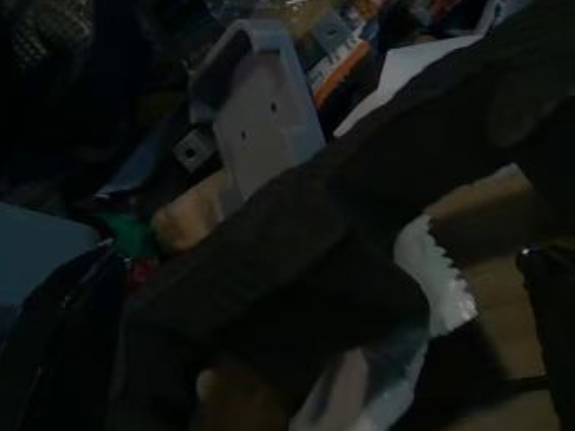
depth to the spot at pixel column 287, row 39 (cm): 17.3
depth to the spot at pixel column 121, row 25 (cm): 18.3
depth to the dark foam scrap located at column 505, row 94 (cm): 8.1
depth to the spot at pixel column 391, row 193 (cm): 10.6
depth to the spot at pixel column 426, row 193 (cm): 10.6
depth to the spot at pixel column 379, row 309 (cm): 10.9
